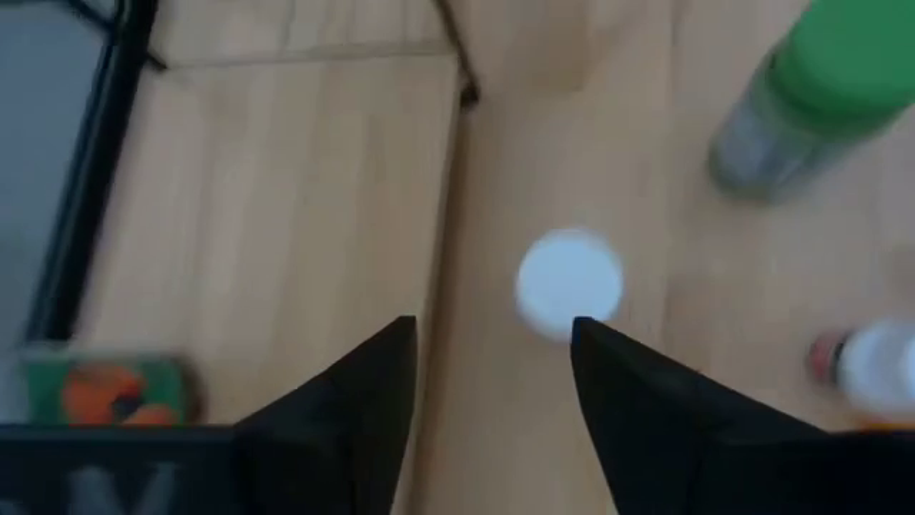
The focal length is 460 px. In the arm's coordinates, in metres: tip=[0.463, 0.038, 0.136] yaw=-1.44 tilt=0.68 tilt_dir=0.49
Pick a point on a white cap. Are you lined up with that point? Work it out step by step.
White cap: pixel (569, 273)
Spot straight below the gripper: (557, 371)
Offset right in the picture ≈ 0.013 m
Offset up in the picture ≈ 0.032 m
Picture right, in the arm's axes = (cos(yaw), sin(yaw)) = (cos(-1.44), sin(-1.44)) = (0.130, -0.991)
Picture up, in the arm's axes = (-sin(yaw), cos(yaw)) = (0.991, 0.130)
Move = offset right * picture right + offset up * picture up = 0.013 * (0.130, -0.991) + 0.032 * (0.991, 0.130) = (0.033, -0.009) m
Goal = tip + move = (0.463, 0.038) + (0.033, -0.009) = (0.496, 0.029) m
Length of the move = sqrt(0.033^2 + (-0.009)^2) = 0.034 m
Lined up (within 0.02 m)? 0.034 >= 0.02, so no
